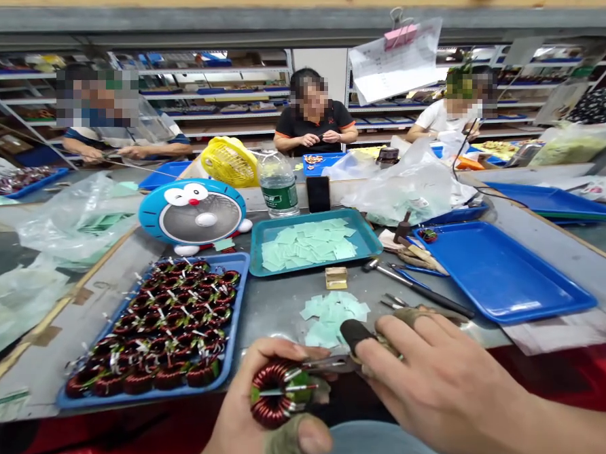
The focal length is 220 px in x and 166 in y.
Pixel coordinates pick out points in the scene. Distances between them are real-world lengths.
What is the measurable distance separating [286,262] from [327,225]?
0.20 meters

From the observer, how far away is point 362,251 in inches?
22.34

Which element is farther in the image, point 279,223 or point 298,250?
point 279,223

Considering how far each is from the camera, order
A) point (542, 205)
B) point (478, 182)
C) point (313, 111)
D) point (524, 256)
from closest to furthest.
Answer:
point (524, 256)
point (478, 182)
point (542, 205)
point (313, 111)

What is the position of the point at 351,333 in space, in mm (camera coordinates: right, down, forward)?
(46, 132, 203)

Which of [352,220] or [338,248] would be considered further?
[352,220]

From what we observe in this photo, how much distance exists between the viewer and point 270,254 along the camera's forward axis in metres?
0.60

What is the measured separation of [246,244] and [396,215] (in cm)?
45.5

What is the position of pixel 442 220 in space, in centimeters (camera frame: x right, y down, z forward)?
(44.2, -2.6, 63.9)

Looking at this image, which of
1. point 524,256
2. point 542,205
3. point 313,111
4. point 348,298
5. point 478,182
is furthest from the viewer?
point 313,111

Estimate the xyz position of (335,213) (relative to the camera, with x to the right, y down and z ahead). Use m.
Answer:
(0.107, -0.059, 0.686)

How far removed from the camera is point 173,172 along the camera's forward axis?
1.26 metres

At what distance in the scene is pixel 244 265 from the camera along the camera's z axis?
21.83 inches

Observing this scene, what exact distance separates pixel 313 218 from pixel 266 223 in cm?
15.0

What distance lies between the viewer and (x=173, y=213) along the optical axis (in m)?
0.57

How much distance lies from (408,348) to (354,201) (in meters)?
0.42

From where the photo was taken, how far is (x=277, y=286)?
1.750ft

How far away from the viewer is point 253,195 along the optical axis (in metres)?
0.74

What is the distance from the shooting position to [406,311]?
7.93 inches

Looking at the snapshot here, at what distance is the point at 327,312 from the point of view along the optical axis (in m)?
0.45

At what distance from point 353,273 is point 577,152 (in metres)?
1.04

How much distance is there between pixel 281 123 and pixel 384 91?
1099 millimetres

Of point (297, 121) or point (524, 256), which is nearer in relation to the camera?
point (524, 256)
